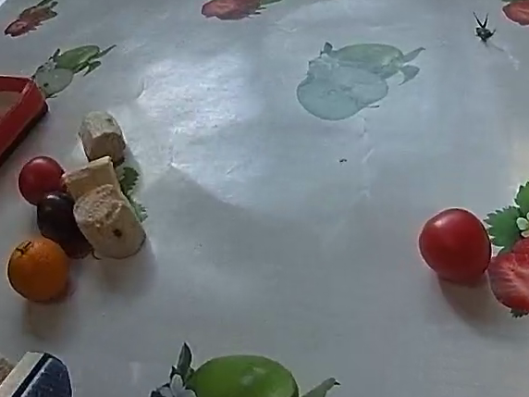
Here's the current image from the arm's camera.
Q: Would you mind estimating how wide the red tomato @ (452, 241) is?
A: 3.2 cm
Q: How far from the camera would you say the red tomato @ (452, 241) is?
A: 24.4 cm
